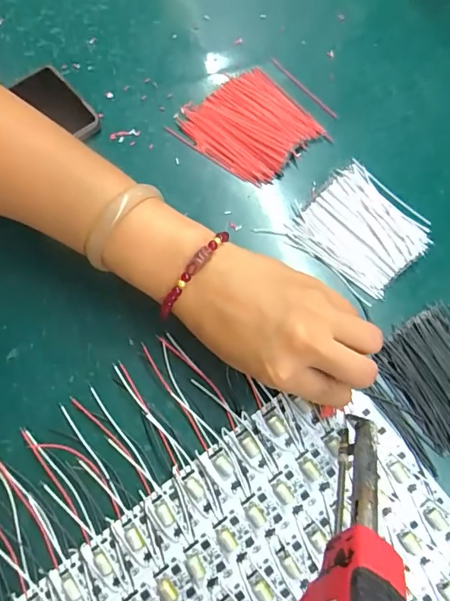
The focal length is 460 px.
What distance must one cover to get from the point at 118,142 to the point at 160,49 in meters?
0.10

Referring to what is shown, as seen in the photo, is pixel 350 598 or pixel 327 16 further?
pixel 327 16

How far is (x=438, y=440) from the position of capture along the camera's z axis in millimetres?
306

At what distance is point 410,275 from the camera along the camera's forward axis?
0.34 meters

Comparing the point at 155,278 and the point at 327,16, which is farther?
the point at 327,16

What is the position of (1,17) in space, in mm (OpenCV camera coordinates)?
(-203, -256, 416)

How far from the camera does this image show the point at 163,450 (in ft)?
1.00

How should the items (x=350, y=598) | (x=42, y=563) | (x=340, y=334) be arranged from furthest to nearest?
1. (x=42, y=563)
2. (x=340, y=334)
3. (x=350, y=598)

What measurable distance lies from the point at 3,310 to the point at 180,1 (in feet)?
1.05

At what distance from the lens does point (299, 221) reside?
35.5 cm

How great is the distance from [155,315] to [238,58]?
0.805 ft

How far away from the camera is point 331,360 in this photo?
24.9cm

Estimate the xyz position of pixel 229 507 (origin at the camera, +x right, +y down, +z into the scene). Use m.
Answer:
(0.003, 0.132, 0.295)

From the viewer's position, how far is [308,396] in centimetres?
27.1

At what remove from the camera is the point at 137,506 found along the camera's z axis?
0.29 metres

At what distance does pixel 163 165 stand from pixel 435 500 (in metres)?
0.31

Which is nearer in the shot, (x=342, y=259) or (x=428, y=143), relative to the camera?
(x=342, y=259)

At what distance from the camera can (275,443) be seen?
306 millimetres

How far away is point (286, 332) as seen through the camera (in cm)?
24.3

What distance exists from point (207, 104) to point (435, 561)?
1.200 feet

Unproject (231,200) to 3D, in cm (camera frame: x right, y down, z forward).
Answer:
(0.5, -7.8, 36.1)

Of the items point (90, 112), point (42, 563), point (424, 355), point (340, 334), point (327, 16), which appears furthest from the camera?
point (327, 16)

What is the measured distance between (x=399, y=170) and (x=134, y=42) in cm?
25.4
